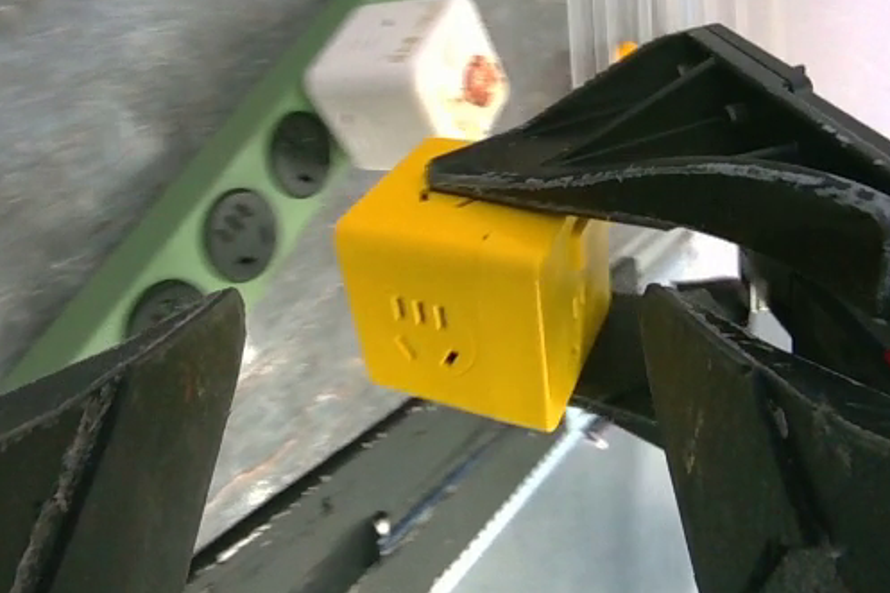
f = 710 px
Carrying the green power strip to the white cube adapter means a horizontal move to the right in the frame.
Which way the green power strip moves to reach the yellow cube plug, left or right in the image: right.
the yellow cube plug is the destination; in depth from the camera, the green power strip goes closer
Camera depth of the white cube adapter relative to the yellow cube plug: farther.
